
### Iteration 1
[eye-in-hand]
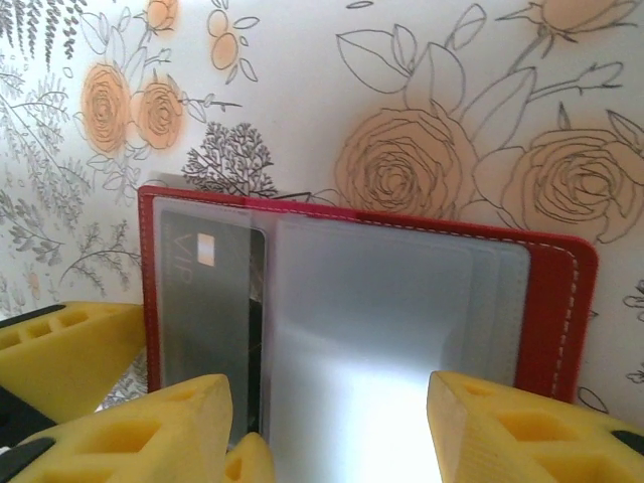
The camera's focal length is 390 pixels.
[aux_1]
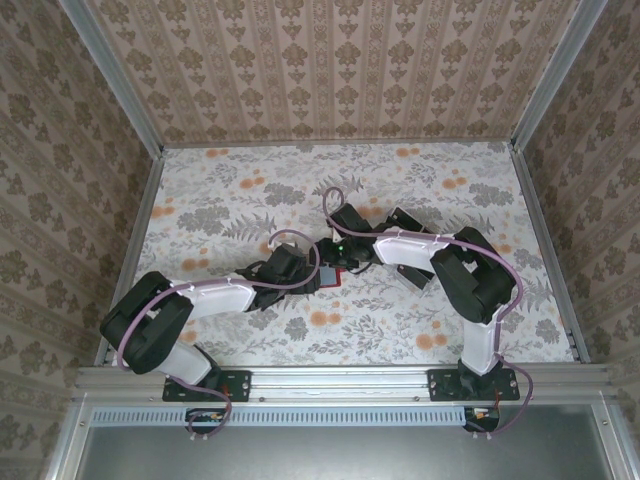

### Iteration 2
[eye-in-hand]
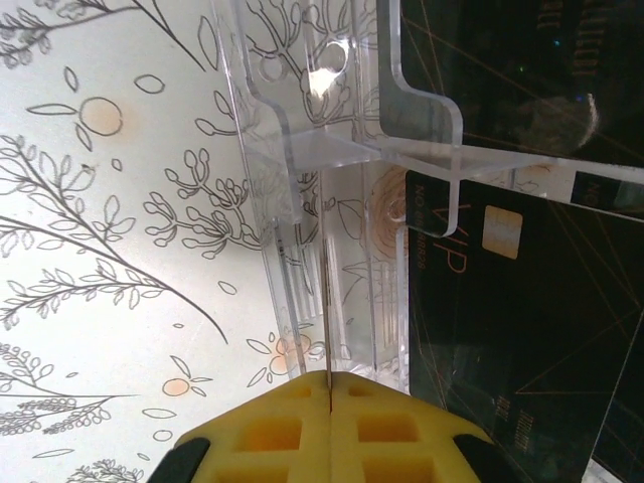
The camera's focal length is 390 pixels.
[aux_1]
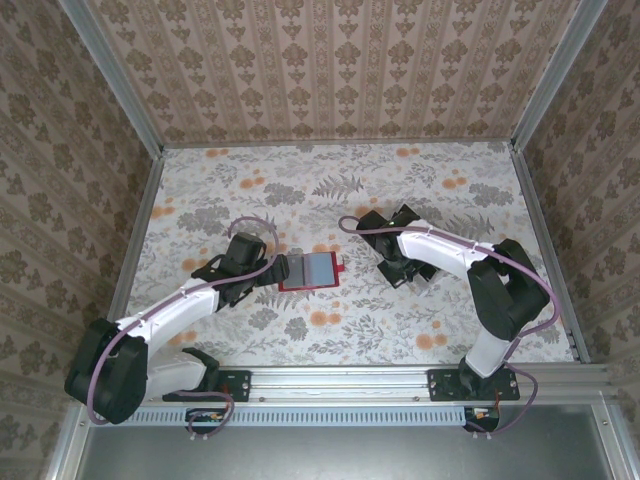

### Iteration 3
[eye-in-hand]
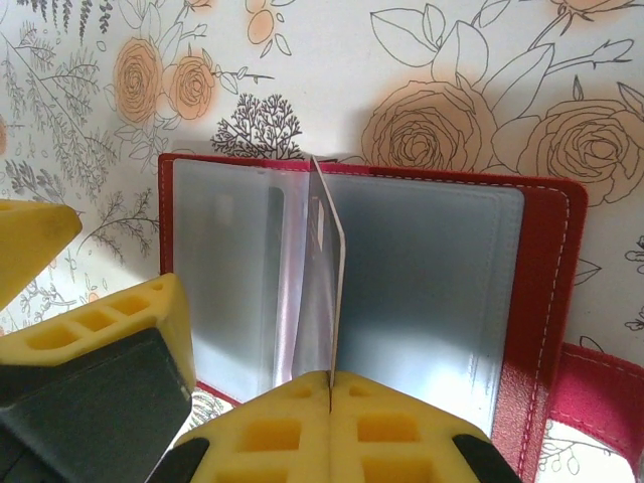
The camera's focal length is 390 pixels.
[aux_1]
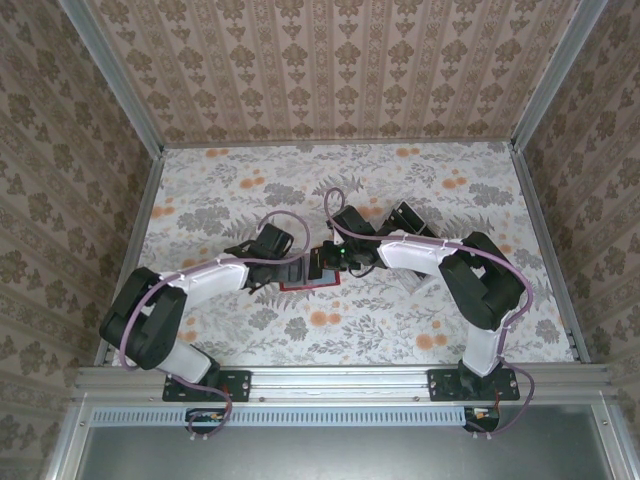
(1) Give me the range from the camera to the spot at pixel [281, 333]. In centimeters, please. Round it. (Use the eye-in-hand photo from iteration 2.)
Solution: 14 cm.
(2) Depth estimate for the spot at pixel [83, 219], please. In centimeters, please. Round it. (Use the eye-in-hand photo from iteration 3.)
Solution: 23 cm.
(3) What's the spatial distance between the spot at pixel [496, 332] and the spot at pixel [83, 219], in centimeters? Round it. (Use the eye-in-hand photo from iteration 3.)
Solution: 23 cm.
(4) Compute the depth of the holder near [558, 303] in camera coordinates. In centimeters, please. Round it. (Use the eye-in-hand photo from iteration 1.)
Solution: 9 cm.
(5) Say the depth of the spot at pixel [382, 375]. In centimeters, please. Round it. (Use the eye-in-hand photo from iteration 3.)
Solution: 13 cm.
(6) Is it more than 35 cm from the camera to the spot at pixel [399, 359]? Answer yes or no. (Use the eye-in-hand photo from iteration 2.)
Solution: No.
